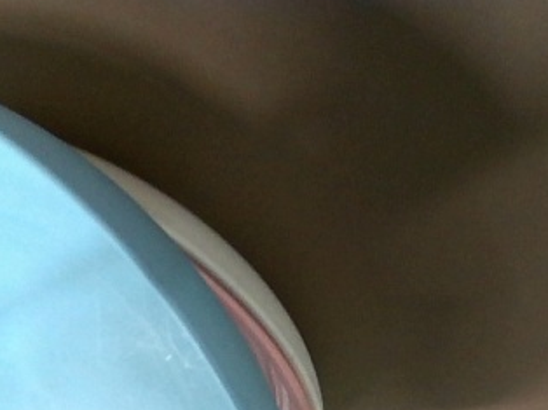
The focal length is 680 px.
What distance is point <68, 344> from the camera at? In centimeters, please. 18.0
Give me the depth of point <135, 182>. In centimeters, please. 19.5
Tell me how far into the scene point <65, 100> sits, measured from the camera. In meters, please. 0.207
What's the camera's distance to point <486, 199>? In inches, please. 6.7
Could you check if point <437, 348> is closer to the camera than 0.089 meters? No
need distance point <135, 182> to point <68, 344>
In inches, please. 1.9
